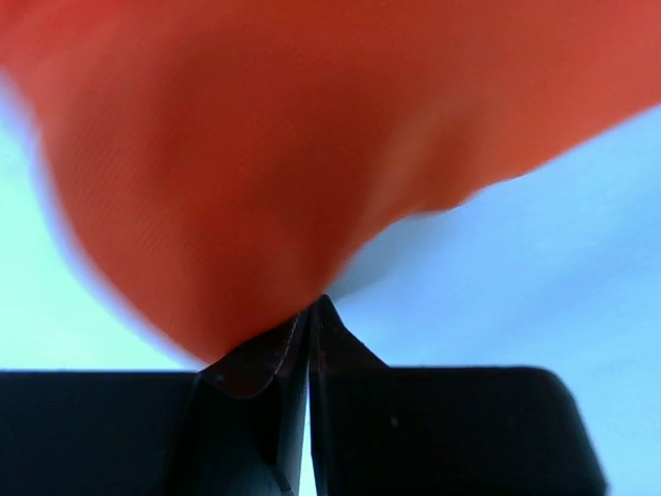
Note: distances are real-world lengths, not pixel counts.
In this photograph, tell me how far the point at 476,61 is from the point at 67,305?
0.542ft

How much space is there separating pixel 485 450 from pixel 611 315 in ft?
0.490

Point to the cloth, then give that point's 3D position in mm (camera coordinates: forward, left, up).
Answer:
[258, 154], at (114, 20, 26)

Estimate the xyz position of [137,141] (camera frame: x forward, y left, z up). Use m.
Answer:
(0.110, 0.052, 0.029)

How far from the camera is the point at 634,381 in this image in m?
0.171

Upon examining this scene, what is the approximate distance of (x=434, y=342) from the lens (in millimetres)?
162

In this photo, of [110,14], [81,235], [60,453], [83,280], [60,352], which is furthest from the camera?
[60,352]

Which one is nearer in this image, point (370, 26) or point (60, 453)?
point (60, 453)

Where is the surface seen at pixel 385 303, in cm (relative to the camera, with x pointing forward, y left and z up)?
(15.1, -2.0, -2.1)

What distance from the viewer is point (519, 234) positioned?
12.9cm

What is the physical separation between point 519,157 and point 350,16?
5.9 centimetres

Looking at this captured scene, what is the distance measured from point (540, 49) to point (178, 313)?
0.414 feet

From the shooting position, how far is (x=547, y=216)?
125 mm

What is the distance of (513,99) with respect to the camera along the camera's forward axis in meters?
0.107

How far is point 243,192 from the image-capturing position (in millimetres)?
118

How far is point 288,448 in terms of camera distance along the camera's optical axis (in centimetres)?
7.0

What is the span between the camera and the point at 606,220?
0.124m
